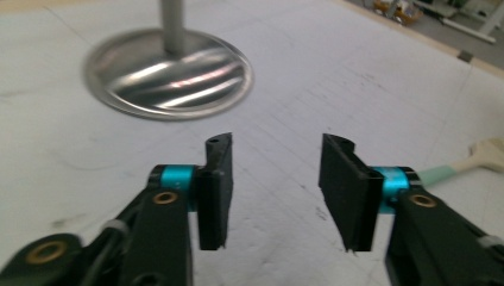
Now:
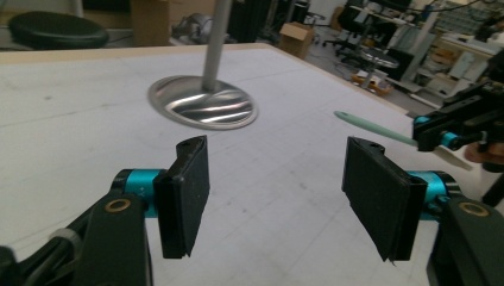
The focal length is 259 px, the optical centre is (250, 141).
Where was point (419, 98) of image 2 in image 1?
[453, 24]
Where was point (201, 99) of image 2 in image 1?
[163, 70]
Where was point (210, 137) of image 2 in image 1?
[175, 136]
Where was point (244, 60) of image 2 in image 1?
out of view
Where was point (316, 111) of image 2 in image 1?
[338, 68]
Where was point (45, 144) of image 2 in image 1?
out of view
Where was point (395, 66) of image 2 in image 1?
out of view
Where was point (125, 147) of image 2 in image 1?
[26, 175]
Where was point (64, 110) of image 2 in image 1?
out of view
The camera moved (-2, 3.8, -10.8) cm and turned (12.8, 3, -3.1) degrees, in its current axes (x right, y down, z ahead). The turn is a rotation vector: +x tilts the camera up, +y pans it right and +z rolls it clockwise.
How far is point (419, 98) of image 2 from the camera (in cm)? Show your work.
Same point in image 1: (453, 24)
Lens distortion: small
With the camera's turn undone = (453, 24) rotated by (-12.8, -3, 3.1) degrees = (424, 101)
Shift in x = 424 - 419 = 5 px, too small to triangulate
Depth by eye ≈ 300.2 cm
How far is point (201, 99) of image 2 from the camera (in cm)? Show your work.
Same point in image 1: (163, 70)
Lens distortion: small
With the camera's turn undone = (163, 70) rotated by (-12.8, -3, 3.1) degrees = (154, 124)
Shift in x = 154 - 201 = -47 px
Pixels from centre = 154 - 250 = -96 px
Depth = (focal length × move right - pixels from centre × move ahead) / shift = (259 × (-2) - (-96) × (-10.8)) / (-47) = (-518 - 1036.8) / (-47) = -1554.8 / (-47) = 33.1 cm
